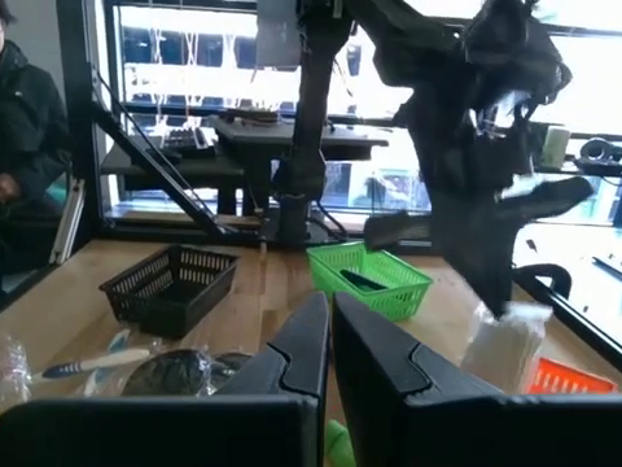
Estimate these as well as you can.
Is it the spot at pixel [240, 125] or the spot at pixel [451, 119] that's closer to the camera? spot at pixel [451, 119]
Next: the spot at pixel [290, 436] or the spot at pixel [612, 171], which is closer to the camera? spot at pixel [290, 436]
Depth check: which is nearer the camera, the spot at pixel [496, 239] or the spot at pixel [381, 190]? spot at pixel [496, 239]
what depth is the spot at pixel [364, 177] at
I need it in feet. 11.8
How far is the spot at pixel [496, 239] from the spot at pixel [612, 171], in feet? 8.8
